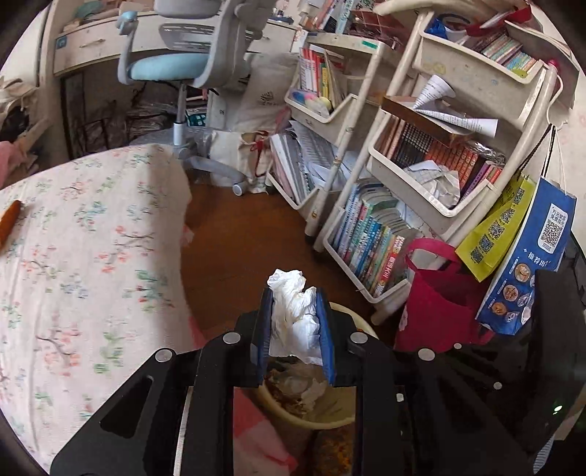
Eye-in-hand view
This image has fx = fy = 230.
How far into the scene is pixel (x=408, y=78), counting from the camera? Use a full sentence.
=> In camera coordinates, pixel (x=408, y=78) has a depth of 0.497 metres.
How far into the scene is the red bag at (x=436, y=307), counting from the camera? Use a full sentence.
=> In camera coordinates, the red bag at (x=436, y=307) has a depth of 0.357 metres.
How far into the scene is the crumpled white tissue at (x=293, y=314), counting from the camera? Use a full sentence.
=> In camera coordinates, the crumpled white tissue at (x=293, y=314) has a depth of 0.106 metres.
How far into the scene is pixel (x=309, y=91), counting from the camera? Use a full sentence.
=> In camera coordinates, pixel (x=309, y=91) has a depth of 0.588 metres.
How far into the scene is the light-blue desk chair at (x=190, y=66), counting from the camera? Use a full sentence.
=> In camera coordinates, the light-blue desk chair at (x=190, y=66) has a depth of 0.412 metres.
How far into the scene is pixel (x=133, y=229), counting from the camera? Use a full sentence.
=> In camera coordinates, pixel (x=133, y=229) has a depth of 0.170 metres.
Determine whether pixel (x=472, y=277) is positioned farther from the camera than pixel (x=313, y=274).
=> no
How far away from the viewer does pixel (x=404, y=133) sit? Use a full sentence.
=> The range from the camera to pixel (x=404, y=133) is 0.465 metres.
